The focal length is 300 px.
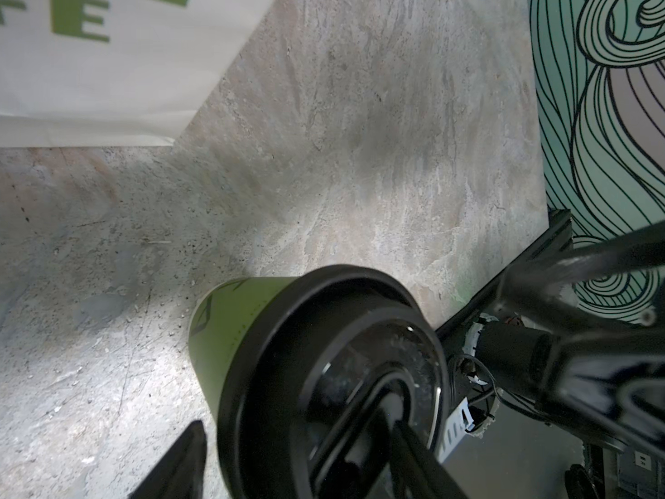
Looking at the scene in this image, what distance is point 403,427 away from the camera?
0.290 feet

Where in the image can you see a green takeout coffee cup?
(225, 325)

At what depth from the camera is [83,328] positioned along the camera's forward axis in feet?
0.449

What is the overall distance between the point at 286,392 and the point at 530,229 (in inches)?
18.64

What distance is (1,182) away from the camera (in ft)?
0.385

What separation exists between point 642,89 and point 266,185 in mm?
522

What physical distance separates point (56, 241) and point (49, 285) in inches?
0.78

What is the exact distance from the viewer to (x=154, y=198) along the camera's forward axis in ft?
0.516

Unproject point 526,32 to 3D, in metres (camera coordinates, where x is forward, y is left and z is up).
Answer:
(0.428, -0.236, 0.251)

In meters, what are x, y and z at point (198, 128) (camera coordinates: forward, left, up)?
(0.172, 0.080, 0.066)

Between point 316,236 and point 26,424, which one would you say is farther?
point 316,236

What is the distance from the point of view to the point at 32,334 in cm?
12.4

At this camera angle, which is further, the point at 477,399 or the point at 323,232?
the point at 477,399

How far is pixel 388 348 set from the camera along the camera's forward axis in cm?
9.8

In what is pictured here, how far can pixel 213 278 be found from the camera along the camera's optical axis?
0.179 meters

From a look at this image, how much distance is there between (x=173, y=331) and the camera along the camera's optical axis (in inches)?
6.48

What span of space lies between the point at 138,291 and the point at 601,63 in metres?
0.608

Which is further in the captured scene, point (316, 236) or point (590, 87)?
point (590, 87)
